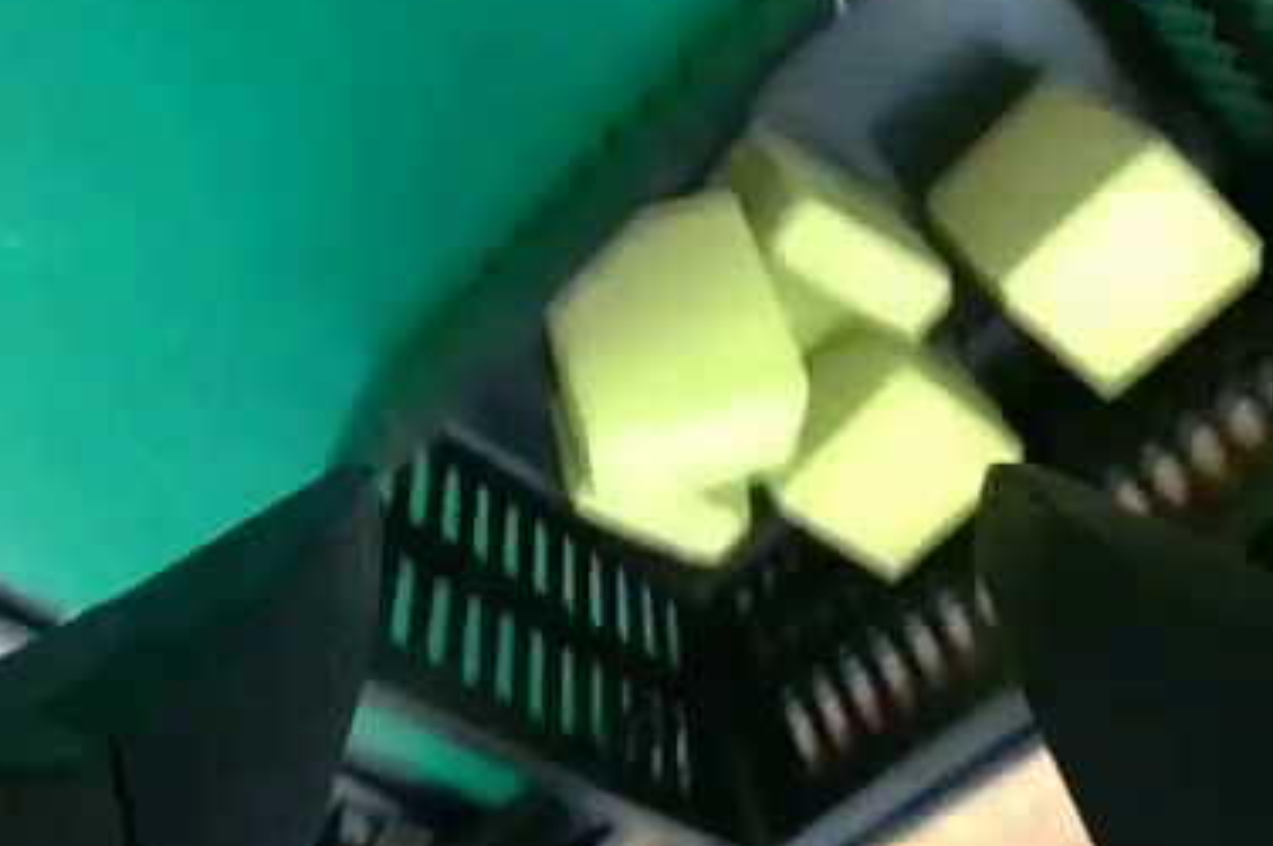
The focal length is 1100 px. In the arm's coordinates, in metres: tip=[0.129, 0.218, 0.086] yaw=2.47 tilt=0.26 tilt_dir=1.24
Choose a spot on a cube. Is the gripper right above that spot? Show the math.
Cube: pixel (685, 384)
Going straight down, the gripper lands at: (596, 125)
Gap right in the image ≈ 0.010 m
Gap up in the image ≈ -0.022 m
Image right, in the arm's axes = (cos(yaw), sin(yaw)) = (cos(2.47), sin(2.47)) = (-0.783, 0.622)
Image up, in the arm's axes = (-sin(yaw), cos(yaw)) = (-0.622, -0.783)
Move = gap right × image right + gap up × image up = 0.010 × (-0.783, 0.622) + (-0.022) × (-0.622, -0.783) = (0.006, 0.023) m
New position = tip + move = (0.129, 0.218) + (0.006, 0.023) = (0.135, 0.241) m
Length of the move = √(0.006² + 0.023²) = 0.024 m
Lined up (within 0.02 m)? 0.024 ≥ 0.02, so no
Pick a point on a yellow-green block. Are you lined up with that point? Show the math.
Yellow-green block: pixel (1105, 245)
Going straight down, the gripper lands at: (596, 125)
Gap right in the image ≈ 0.073 m
Gap up in the image ≈ -0.006 m
Image right, in the arm's axes = (cos(yaw), sin(yaw)) = (cos(2.47), sin(2.47)) = (-0.783, 0.622)
Image up, in the arm's axes = (-sin(yaw), cos(yaw)) = (-0.622, -0.783)
Move = gap right × image right + gap up × image up = 0.073 × (-0.783, 0.622) + (-0.006) × (-0.622, -0.783) = (-0.053, 0.050) m
New position = tip + move = (0.129, 0.218) + (-0.053, 0.050) = (0.076, 0.268) m
Length of the move = √((-0.053)² + 0.050²) = 0.073 m
Lined up (within 0.02 m)? 0.073 ≥ 0.02, so no
